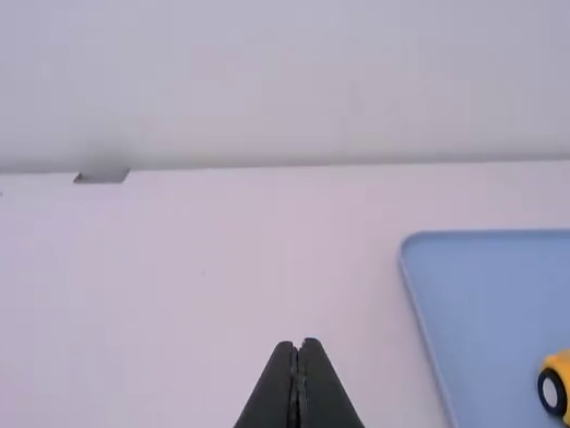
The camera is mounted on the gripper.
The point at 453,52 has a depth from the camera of 516 mm.
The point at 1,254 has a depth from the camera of 432 mm.
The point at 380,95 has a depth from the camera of 545 mm.
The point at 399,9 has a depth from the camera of 489 mm.
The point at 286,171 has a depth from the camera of 560 mm.
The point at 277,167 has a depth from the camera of 574 mm.
